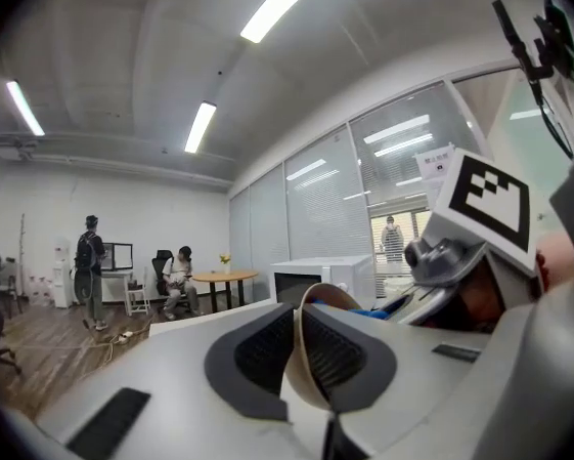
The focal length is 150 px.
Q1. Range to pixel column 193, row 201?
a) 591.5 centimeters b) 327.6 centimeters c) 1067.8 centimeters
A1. b

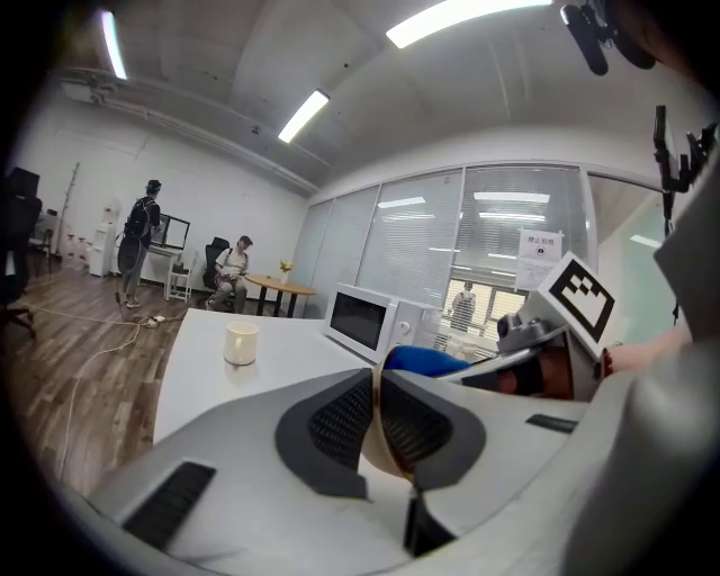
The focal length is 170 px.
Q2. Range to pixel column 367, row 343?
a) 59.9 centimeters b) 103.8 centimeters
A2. a

